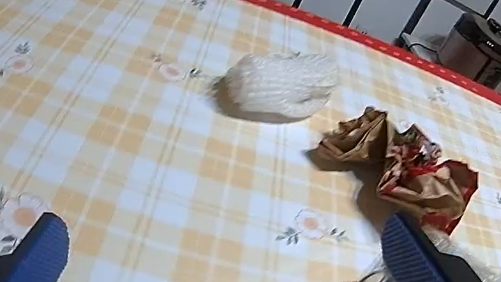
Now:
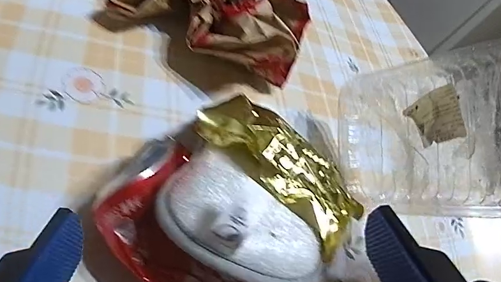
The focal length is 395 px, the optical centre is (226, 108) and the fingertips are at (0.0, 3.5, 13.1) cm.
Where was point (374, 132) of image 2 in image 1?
out of view
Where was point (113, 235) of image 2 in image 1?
out of view
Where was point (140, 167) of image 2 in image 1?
out of view
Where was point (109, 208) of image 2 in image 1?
out of view
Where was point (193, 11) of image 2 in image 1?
[387, 166]
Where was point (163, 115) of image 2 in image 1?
[369, 250]
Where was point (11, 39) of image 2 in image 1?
[248, 181]
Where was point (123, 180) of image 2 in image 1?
out of view
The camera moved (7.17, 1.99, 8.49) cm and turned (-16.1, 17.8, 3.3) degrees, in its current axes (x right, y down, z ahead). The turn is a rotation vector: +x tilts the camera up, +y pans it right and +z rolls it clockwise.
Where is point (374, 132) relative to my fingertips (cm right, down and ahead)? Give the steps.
In image 1: out of view, so can't triangulate
Estimated depth ≈ 28.1 cm
Right of the camera ≈ 11.1 cm
Down from the camera ≈ 1.8 cm
Offset = (right, down, depth) - fingertips = (11.1, 1.8, 28.1) - (0.0, 3.5, 13.1) = (11.1, -1.7, 15.0) cm
Between the fingers? no
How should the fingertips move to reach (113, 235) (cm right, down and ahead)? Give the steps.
In image 1: out of view, so can't triangulate
Estimated depth ≈ 18.2 cm
Right of the camera ≈ -5.6 cm
Down from the camera ≈ 6.3 cm
Offset = (right, down, depth) - fingertips = (-5.6, 6.3, 18.2) - (0.0, 3.5, 13.1) = (-5.6, 2.8, 5.1) cm
Between the fingers? no
